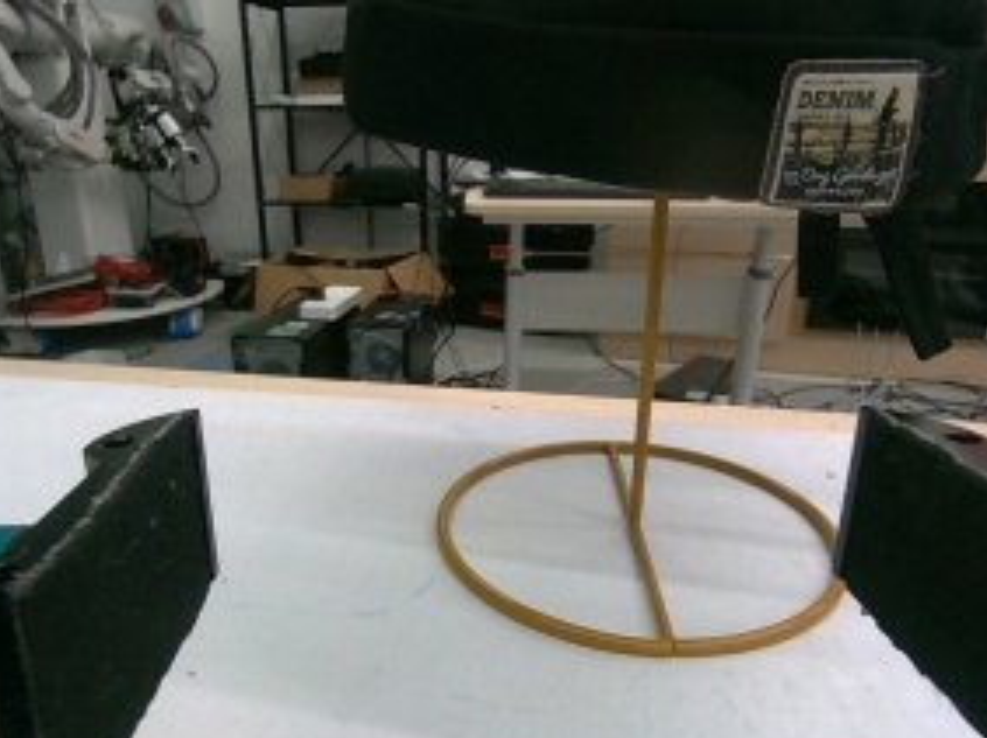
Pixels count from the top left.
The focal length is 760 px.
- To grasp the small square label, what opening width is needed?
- approximately 30 mm
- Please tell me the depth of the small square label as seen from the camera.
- approximately 170 mm
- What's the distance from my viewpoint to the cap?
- approximately 176 mm
